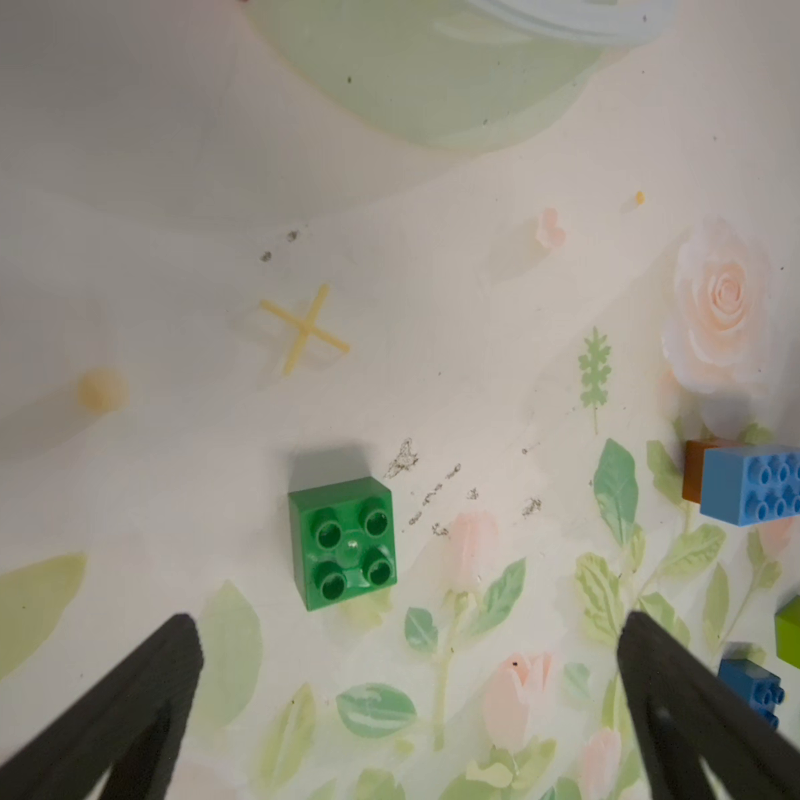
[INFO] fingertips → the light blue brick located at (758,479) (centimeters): 19.9
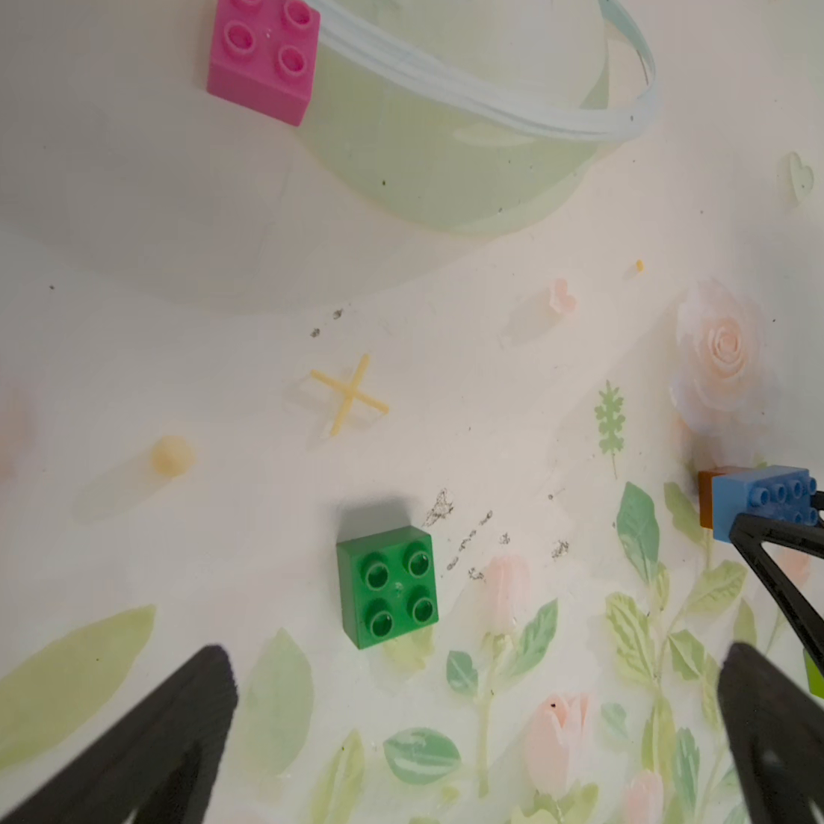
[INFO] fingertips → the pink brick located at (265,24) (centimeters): 19.4
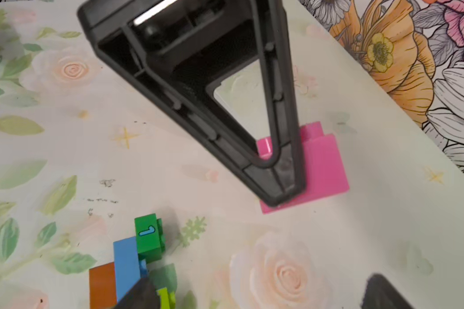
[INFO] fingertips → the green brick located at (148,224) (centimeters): 21.5
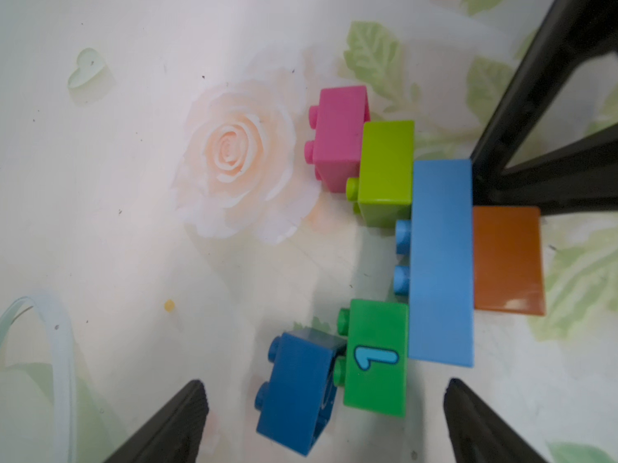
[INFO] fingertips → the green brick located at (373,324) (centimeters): 2.8
